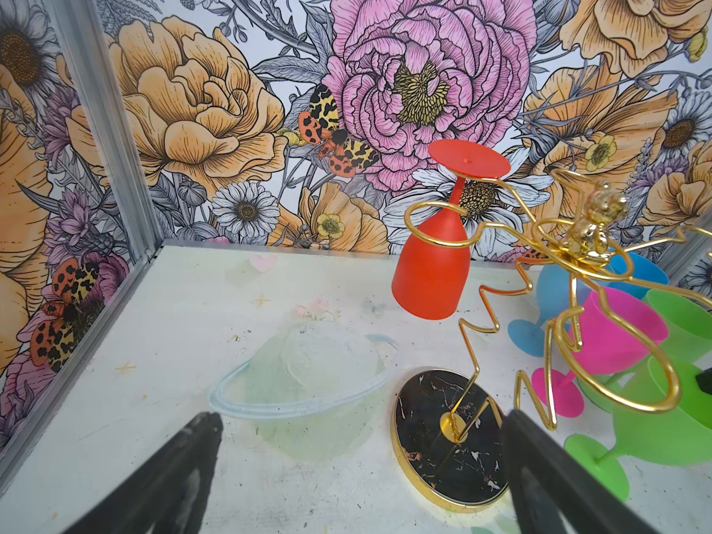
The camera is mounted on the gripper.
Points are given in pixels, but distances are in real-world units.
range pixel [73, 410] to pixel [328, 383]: 29.9 centimeters
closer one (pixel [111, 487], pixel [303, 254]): Pixel [111, 487]
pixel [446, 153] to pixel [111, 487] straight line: 45.4 centimeters
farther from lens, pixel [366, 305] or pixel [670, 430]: Pixel [366, 305]
